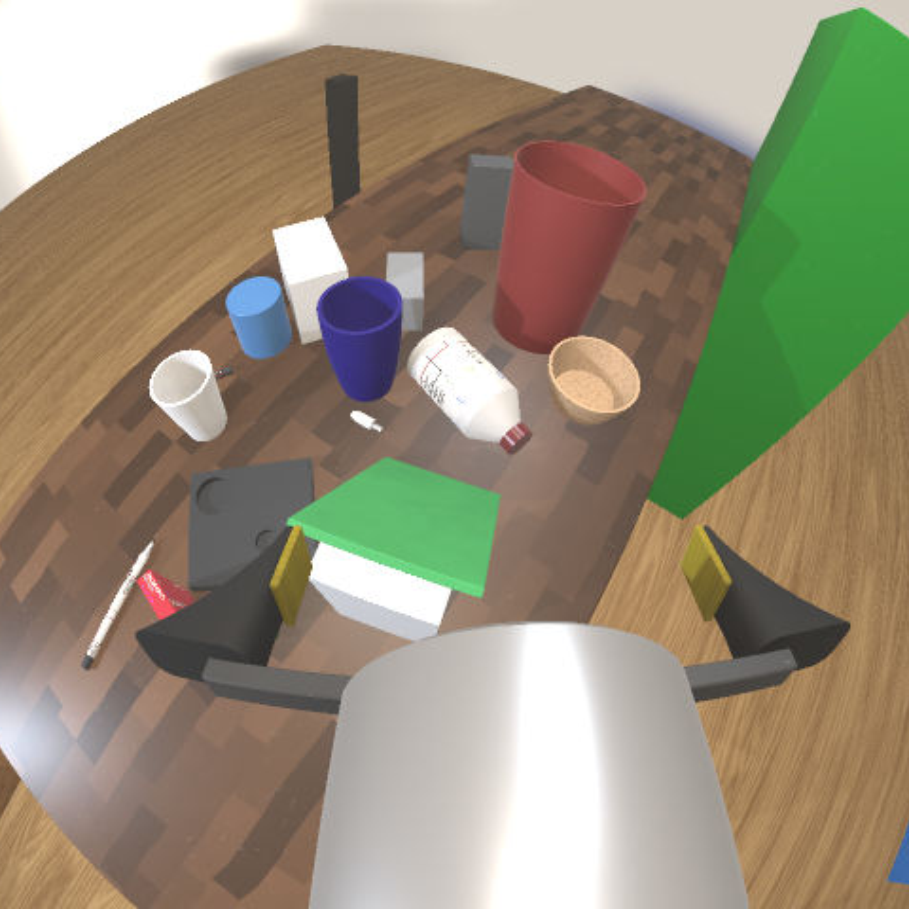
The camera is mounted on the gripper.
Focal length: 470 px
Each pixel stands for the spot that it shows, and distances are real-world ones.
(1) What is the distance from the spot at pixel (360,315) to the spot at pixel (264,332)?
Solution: 4.3 inches
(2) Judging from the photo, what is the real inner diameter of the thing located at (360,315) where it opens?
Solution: 2.7 inches
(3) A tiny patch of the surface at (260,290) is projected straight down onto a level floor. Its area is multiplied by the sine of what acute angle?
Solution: 90°
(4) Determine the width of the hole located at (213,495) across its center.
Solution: 1.5 inches
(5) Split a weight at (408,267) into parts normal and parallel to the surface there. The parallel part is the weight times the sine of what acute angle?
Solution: 0°
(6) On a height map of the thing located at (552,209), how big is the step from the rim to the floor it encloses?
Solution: 8.1 inches
